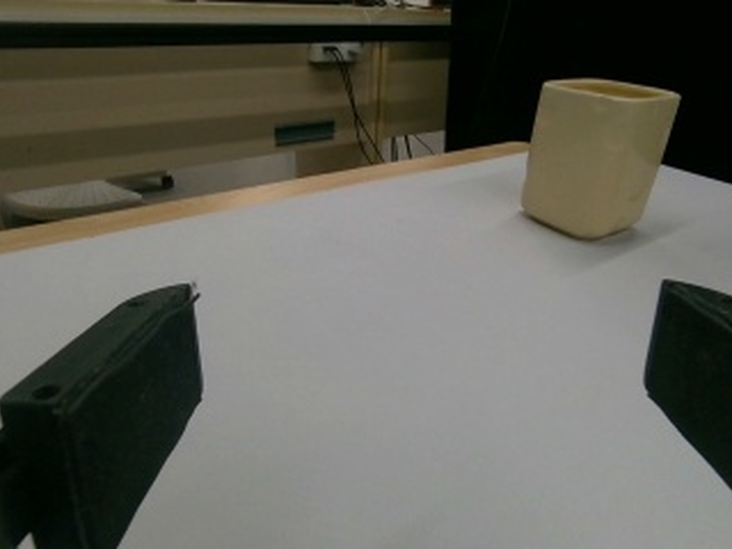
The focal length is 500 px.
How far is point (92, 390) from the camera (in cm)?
6.2
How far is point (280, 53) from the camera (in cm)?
141.4
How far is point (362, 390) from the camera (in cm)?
23.8
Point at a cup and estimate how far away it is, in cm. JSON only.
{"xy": [605, 120], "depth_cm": 34.6}
